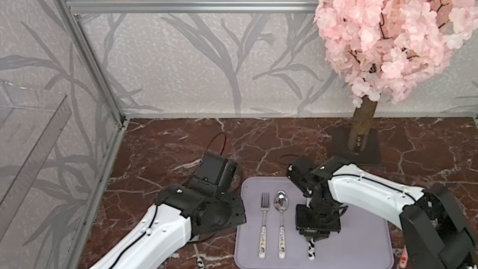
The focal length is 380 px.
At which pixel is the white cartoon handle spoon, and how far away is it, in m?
(281, 198), 1.010 m
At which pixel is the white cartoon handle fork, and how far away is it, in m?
(265, 200), 1.029 m
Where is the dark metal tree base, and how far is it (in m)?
(340, 138), 1.192 m
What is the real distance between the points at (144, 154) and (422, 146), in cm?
83.4
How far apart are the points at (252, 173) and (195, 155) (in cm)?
18.4
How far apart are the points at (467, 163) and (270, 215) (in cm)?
59.3
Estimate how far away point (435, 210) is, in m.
0.614
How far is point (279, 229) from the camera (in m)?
0.973
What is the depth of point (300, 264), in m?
0.920
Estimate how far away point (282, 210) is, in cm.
100.9
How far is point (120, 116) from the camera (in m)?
1.247
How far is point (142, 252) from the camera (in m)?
0.500
